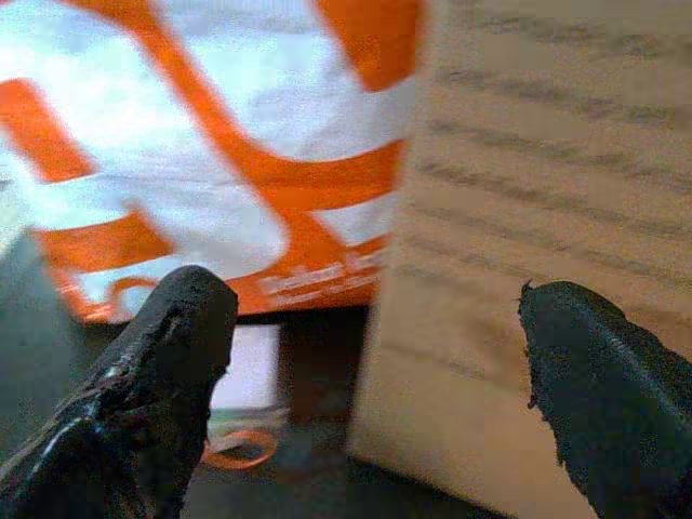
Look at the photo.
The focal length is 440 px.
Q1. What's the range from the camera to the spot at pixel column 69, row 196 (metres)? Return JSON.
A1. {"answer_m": 0.277}

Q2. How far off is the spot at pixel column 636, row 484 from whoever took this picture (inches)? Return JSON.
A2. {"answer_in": 2.5}

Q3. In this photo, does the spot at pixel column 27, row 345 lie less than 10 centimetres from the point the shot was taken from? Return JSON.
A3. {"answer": false}

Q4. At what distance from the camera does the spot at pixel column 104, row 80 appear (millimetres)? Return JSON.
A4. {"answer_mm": 229}

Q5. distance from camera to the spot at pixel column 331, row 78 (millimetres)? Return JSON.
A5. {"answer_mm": 226}

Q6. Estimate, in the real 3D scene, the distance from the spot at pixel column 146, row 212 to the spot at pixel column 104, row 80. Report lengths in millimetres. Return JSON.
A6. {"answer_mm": 81}

